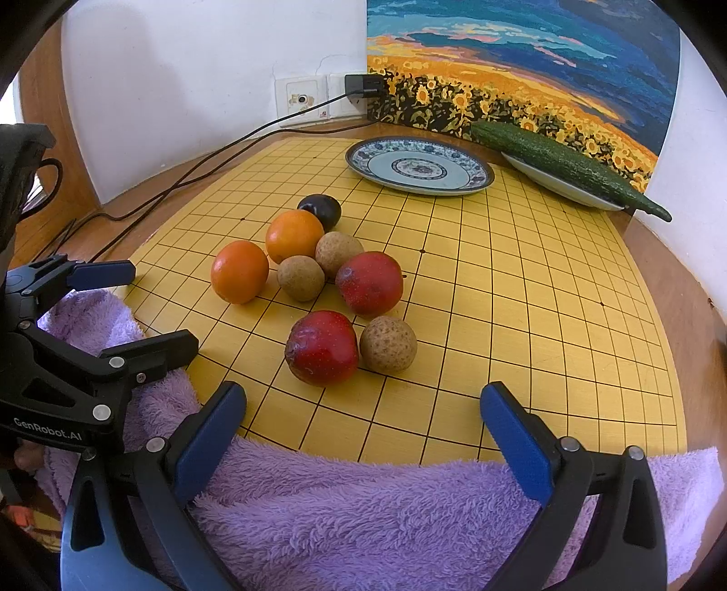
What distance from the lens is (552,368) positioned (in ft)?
0.395

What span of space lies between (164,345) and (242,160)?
295 mm

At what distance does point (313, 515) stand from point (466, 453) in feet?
0.215

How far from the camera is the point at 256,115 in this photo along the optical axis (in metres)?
0.346

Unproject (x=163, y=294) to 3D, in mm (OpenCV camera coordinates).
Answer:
(-136, -7, 151)

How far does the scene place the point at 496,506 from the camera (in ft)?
0.217

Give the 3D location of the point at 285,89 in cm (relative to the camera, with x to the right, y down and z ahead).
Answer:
(-12.7, -34.2, 33.3)

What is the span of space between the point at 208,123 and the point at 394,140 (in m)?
0.292

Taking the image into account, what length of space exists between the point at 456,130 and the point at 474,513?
471 mm

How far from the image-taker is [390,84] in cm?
35.4

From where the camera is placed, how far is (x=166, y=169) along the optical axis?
0.321m

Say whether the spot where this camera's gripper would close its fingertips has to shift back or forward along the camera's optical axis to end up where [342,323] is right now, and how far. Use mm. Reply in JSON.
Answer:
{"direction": "back", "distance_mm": 23}

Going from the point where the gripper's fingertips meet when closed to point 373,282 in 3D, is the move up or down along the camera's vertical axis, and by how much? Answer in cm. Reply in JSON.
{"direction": "up", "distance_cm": 4.6}

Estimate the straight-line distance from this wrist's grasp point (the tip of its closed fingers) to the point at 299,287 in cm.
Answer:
5.6

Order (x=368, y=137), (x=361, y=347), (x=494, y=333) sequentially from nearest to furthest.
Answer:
1. (x=361, y=347)
2. (x=494, y=333)
3. (x=368, y=137)

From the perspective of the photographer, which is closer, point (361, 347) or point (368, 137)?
point (361, 347)

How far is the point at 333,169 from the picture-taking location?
261 mm

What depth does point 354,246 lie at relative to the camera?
14.4cm

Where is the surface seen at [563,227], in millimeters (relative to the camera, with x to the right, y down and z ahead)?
(191, -75, 211)

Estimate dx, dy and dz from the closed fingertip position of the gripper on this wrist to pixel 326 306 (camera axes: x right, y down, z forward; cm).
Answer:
(-2.1, -3.5, 1.7)

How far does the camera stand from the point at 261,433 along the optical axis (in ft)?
0.334

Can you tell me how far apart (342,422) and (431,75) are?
46.4cm

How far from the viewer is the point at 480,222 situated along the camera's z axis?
20.3cm

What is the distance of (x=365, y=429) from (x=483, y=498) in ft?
0.178

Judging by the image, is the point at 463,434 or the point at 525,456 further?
the point at 463,434

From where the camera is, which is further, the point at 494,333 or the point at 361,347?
the point at 494,333

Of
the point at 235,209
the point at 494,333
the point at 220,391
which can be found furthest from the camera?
the point at 235,209
